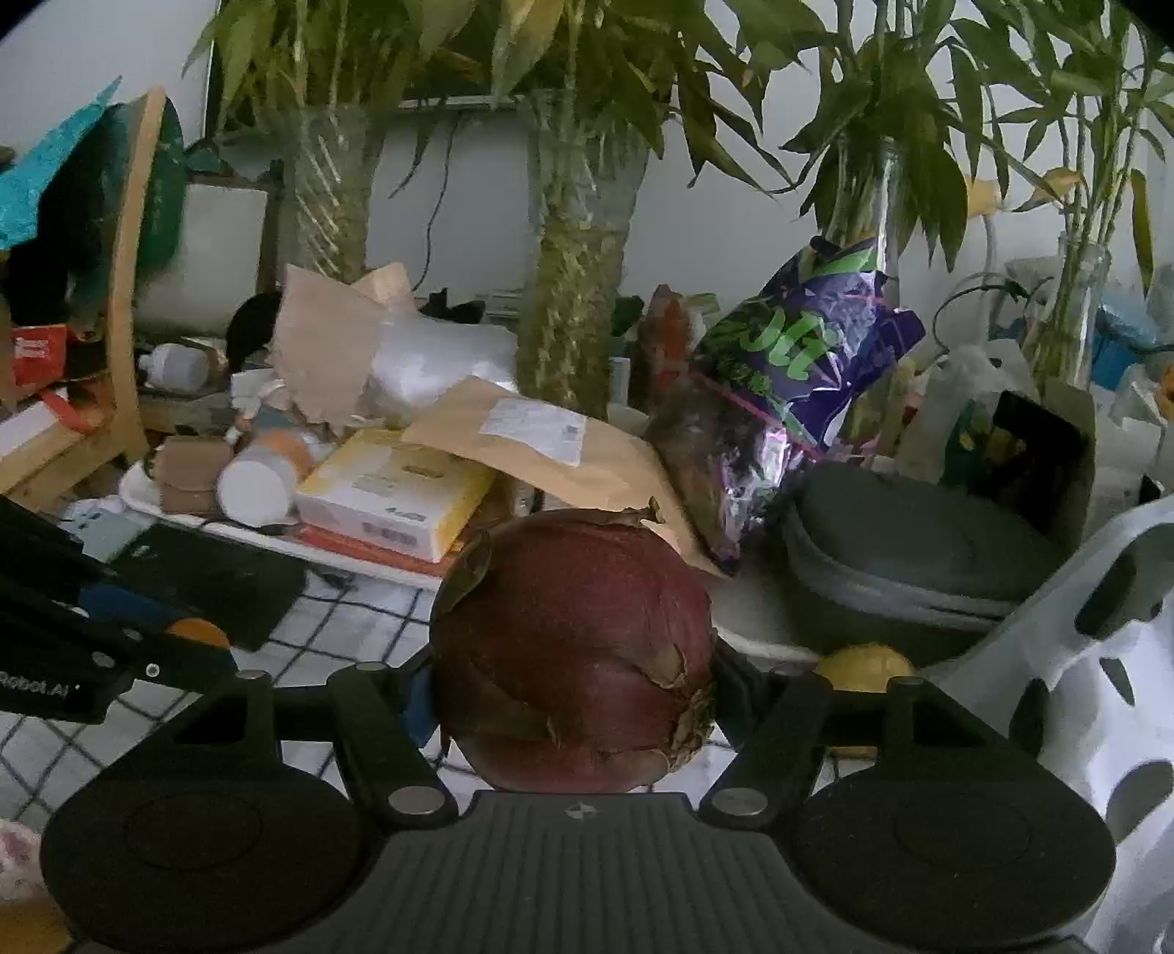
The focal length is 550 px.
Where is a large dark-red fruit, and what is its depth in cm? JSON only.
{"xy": [577, 654], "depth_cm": 9.7}
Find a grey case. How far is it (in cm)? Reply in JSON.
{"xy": [910, 551], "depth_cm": 25.5}
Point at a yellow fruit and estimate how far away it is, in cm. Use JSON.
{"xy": [866, 661], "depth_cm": 22.8}
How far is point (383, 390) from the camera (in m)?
0.392
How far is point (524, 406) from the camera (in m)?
0.354
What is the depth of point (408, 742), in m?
0.068
